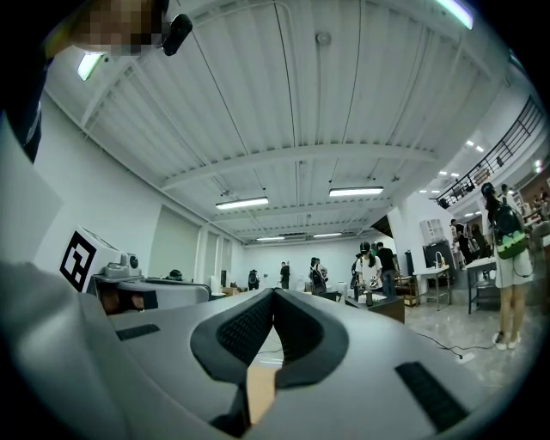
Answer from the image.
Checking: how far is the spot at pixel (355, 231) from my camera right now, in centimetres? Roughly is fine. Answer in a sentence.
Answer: Seen from the camera, the spot at pixel (355, 231) lies at a depth of 470 cm.
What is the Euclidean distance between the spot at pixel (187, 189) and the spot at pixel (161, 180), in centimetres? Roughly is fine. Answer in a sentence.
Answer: The spot at pixel (187, 189) and the spot at pixel (161, 180) sit about 59 cm from each other.
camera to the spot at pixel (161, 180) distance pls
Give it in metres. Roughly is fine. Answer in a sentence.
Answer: The depth of the spot at pixel (161, 180) is 2.03 m.
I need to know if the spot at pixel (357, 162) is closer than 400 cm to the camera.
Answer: yes
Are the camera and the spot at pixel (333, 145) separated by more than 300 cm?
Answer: no
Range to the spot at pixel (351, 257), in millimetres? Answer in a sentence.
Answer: In this image, the depth of the spot at pixel (351, 257) is roughly 4678 mm.
